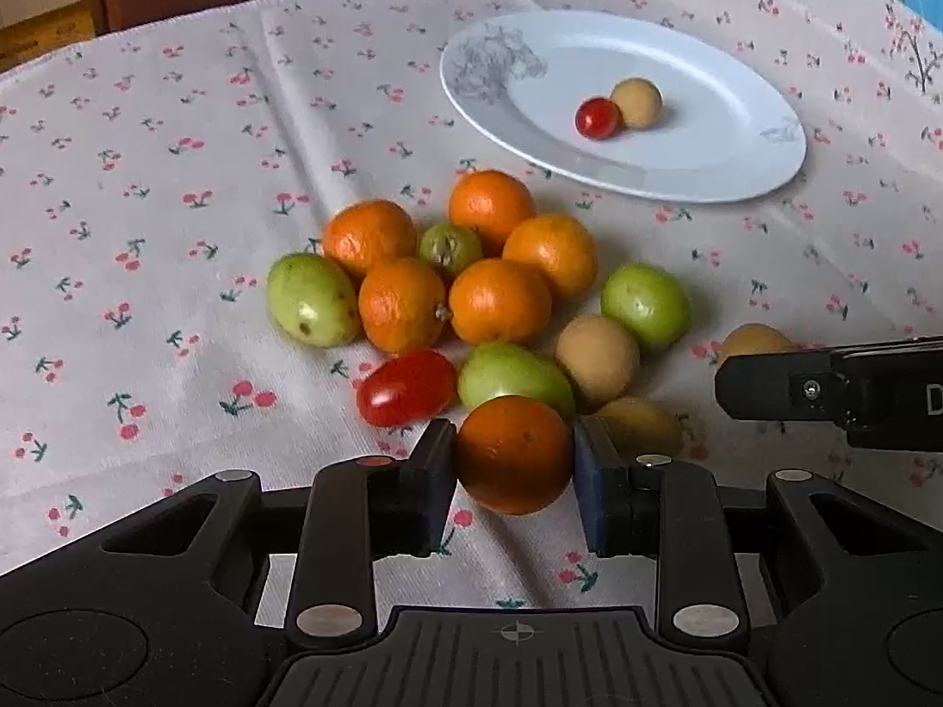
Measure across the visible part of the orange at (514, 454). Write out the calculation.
True span ≈ 2.7 cm
Edge pixels: (514, 395), (514, 515)
Span in the image = 515 - 395 = 120 px
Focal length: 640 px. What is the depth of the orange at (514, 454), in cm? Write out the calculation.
Distance = focal length * true span / span in the image = 640 * 2.7 / 120 = 14.4 cm
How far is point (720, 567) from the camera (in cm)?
7.0
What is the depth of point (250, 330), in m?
0.21
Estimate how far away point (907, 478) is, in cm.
19.2
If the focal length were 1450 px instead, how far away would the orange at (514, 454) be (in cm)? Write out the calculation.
Distance = focal length * true span / span in the image = 1450 * 2.7 / 120 = 32.6 cm
